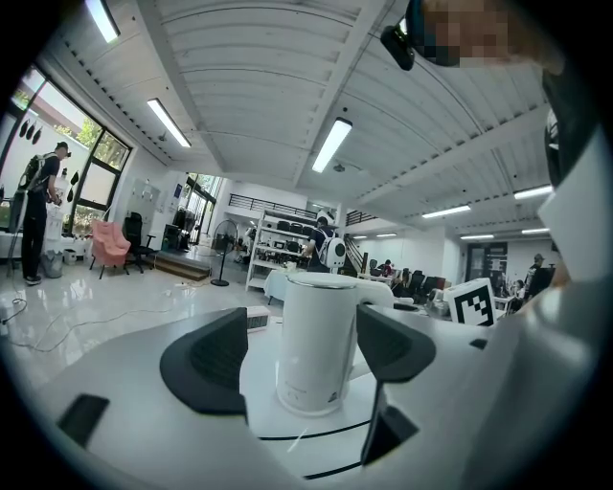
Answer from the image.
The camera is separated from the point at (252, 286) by 3.2m.
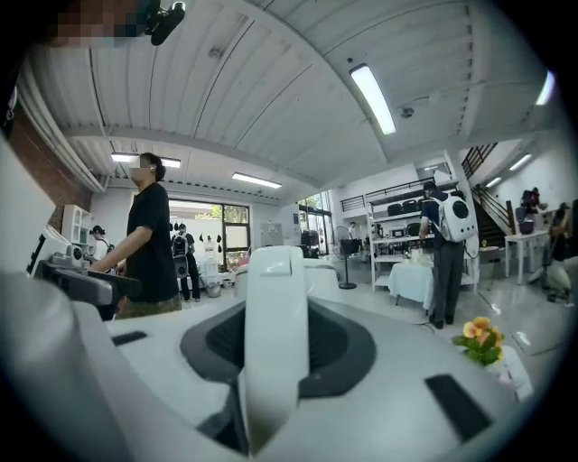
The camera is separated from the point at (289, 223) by 5.3m.
